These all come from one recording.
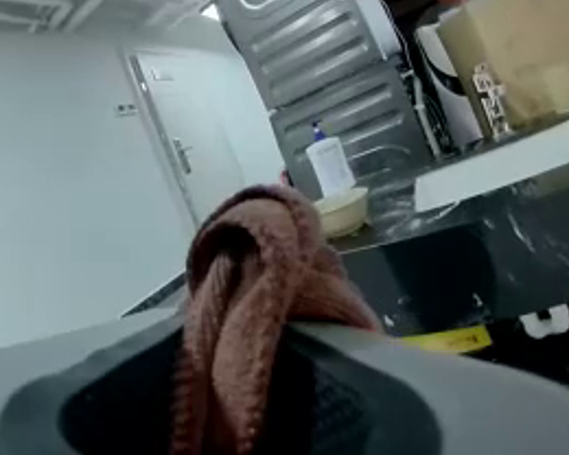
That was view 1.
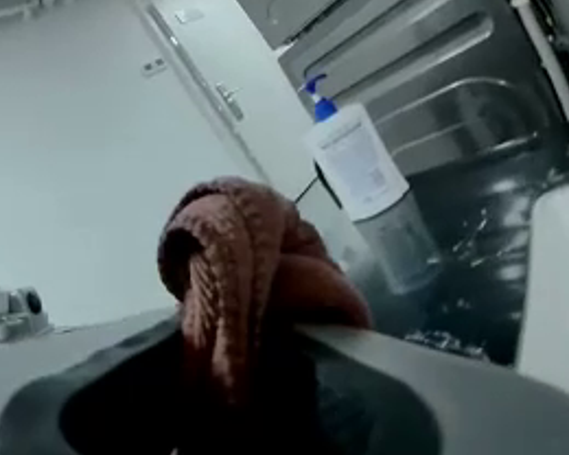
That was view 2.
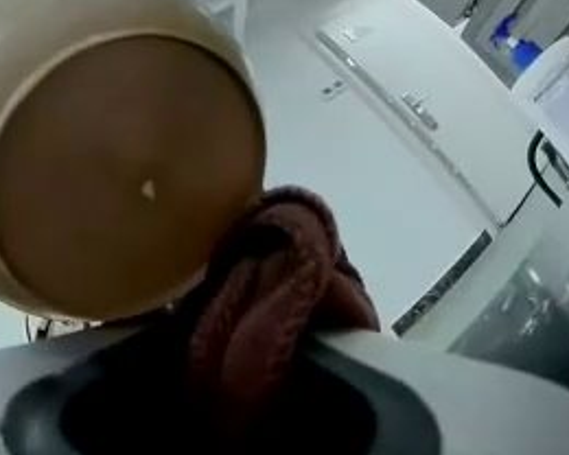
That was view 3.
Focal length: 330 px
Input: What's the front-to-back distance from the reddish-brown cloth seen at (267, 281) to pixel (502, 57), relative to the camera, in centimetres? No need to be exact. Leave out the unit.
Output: 51
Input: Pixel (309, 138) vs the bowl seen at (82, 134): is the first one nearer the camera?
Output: No
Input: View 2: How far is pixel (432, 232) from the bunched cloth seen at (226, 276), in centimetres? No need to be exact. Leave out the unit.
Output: 32
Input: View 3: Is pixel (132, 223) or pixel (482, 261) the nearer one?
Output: pixel (132, 223)
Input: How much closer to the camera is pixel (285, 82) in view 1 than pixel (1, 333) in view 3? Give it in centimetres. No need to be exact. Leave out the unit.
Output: 61
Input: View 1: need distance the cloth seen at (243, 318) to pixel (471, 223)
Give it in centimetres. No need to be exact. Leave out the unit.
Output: 41
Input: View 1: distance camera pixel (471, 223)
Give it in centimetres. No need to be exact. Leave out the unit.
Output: 41
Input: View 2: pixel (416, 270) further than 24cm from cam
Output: Yes
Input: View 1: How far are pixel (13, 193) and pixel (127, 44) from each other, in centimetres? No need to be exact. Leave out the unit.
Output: 175
